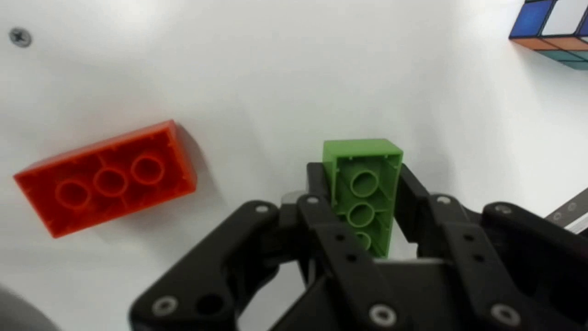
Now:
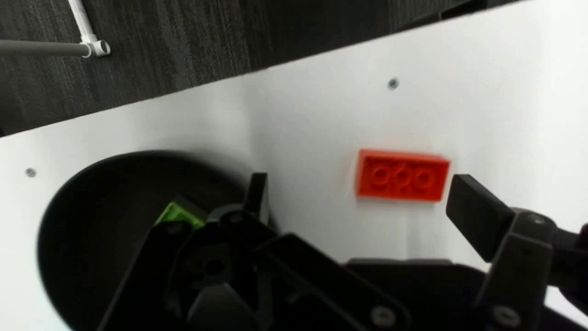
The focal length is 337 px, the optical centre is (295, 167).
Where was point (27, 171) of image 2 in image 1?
out of view
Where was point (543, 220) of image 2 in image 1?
on the gripper
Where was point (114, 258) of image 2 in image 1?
out of view
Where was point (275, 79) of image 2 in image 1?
out of view
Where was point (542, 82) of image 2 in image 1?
out of view
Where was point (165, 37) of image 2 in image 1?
out of view
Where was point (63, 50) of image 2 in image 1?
out of view
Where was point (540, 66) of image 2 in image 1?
out of view
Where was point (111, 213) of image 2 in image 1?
out of view
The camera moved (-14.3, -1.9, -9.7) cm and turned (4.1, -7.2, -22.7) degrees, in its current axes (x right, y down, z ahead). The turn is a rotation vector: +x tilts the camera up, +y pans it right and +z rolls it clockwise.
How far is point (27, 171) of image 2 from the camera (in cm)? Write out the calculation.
Same point in image 1: out of view, so can't triangulate
Depth by eye ≈ 28.0 cm
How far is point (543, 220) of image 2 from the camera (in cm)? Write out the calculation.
Same point in image 1: it moves with the camera, so can't triangulate
Depth by eye ≈ 11.4 cm
